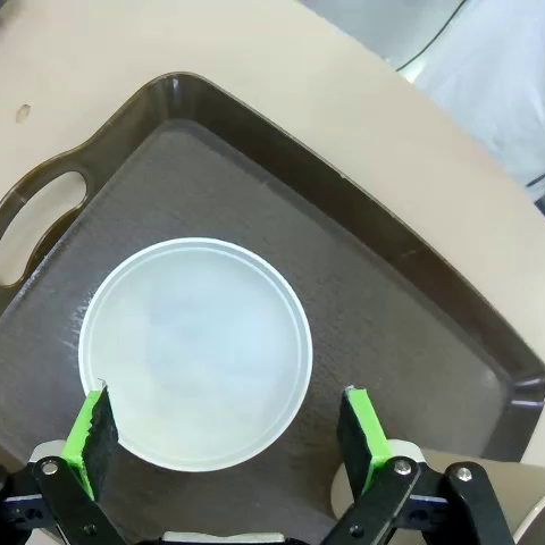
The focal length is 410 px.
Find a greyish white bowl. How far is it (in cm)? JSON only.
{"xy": [194, 353], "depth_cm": 22.7}
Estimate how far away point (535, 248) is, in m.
0.30
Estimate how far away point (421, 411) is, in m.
0.26
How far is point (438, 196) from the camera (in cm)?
29.4
